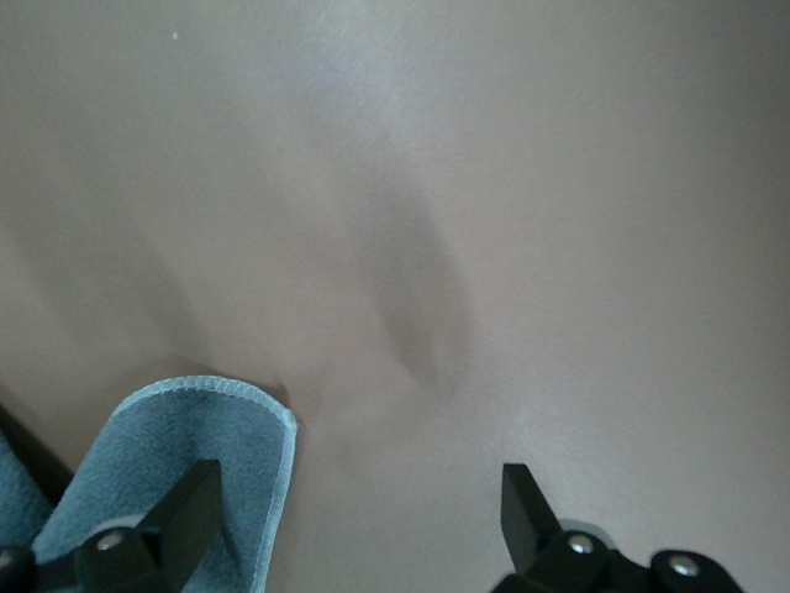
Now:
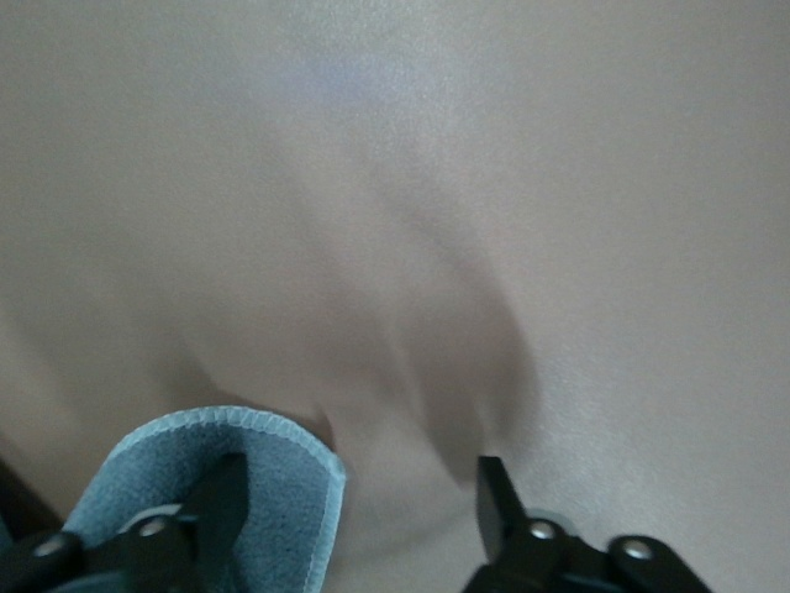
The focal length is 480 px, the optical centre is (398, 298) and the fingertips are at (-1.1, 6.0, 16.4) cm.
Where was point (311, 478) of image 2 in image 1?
[271, 431]
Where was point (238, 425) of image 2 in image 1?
[213, 390]
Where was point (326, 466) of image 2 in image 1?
[282, 419]
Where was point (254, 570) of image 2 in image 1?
[227, 506]
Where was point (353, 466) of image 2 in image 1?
[302, 418]
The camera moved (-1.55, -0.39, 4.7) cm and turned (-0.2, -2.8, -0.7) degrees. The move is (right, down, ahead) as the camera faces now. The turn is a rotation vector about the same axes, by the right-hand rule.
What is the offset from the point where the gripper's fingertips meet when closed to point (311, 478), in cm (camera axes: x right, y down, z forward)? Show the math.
Same point in image 1: (271, 431)
Lens distortion: small
Without the rotation = (271, 431) rotated by (0.2, 2.8, 0.7) degrees = (294, 426)
Disparity in y = 426 - 478 = -52 px
Pixels from centre = 426 - 298 = 128 px
Depth = (focal length · move down - pixels from centre · move ahead) / disparity = (480 · (-0.39) - 128 · 4.7) / (-52) = (-187.2 - 601.6) / (-52) = -788.8 / (-52) = 15.2 cm
Right of the camera = (x - centre x) · depth / focal length = (311 - 398) · 15.2 / 480 = -2.8 cm
Down from the camera = (y - centre y) · depth / focal length = (478 - 298) · 15.2 / 480 = 5.7 cm
Offset = (right, down, depth) - fingertips = (-2.8, 5.7, 15.2) - (-1.1, 6.0, 16.4) = (-1.7, -0.3, -1.2) cm
Would the fingertips close on that exact spot? yes
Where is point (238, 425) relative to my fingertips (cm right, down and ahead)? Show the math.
Same point in image 1: (213, 390)
Lens distortion: small
Without the rotation = (213, 390) rotated by (0.2, 2.8, 0.7) degrees = (239, 385)
Disparity in y = 385 - 425 = -40 px
Pixels from centre = 385 - 298 = 87 px
Depth = (focal length · move down - pixels from centre · move ahead) / disparity = (480 · (-0.39) - 87 · 4.7) / (-40) = (-187.2 - 408.9) / (-40) = -596.1 / (-40) = 14.9 cm
Right of the camera = (x - centre x) · depth / focal length = (238 - 398) · 14.9 / 480 = -5.0 cm
Down from the camera = (y - centre y) · depth / focal length = (425 - 298) · 14.9 / 480 = 3.9 cm
Offset = (right, down, depth) - fingertips = (-5.0, 3.9, 14.9) - (-1.1, 6.0, 16.4) = (-3.9, -2.1, -1.5) cm
Would the fingertips close on that exact spot? no
